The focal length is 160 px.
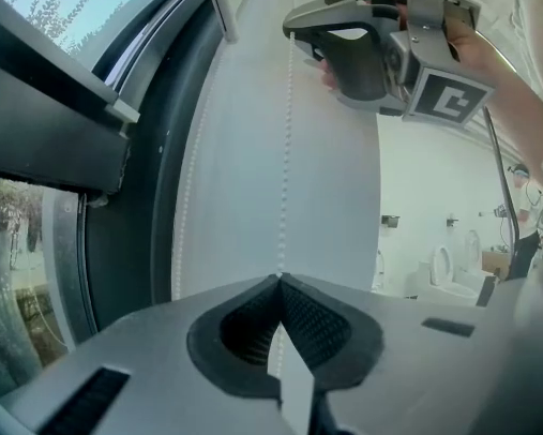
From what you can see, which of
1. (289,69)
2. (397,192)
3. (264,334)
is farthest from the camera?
(397,192)

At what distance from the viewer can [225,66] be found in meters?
0.165

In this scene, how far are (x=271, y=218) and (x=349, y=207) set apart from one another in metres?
0.083

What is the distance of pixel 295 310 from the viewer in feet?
0.304

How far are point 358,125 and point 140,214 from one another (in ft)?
0.838

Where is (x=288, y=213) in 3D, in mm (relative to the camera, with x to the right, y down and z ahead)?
(18, -4, 164)

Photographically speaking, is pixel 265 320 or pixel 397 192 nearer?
pixel 265 320

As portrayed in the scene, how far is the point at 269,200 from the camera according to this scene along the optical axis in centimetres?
16.5

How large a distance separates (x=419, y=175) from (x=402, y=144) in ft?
1.456

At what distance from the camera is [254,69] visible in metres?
0.160

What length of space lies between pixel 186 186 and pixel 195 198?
0.057ft

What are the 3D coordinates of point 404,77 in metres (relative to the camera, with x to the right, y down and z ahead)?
(0.097, -0.098, 0.070)

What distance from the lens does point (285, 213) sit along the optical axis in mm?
165

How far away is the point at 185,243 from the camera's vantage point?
16.9cm

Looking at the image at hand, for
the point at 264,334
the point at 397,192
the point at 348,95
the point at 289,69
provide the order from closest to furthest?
the point at 264,334 < the point at 348,95 < the point at 289,69 < the point at 397,192

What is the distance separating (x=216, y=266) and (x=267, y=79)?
0.752 ft

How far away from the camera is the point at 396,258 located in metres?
1.522

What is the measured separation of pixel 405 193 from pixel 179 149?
216.2cm

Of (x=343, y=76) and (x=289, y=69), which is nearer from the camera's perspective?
(x=343, y=76)

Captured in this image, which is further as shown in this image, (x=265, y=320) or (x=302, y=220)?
(x=302, y=220)

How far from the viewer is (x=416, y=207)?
151.0cm

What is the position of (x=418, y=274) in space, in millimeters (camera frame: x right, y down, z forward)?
(1700, 720, 1470)

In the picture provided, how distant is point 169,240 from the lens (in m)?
0.159
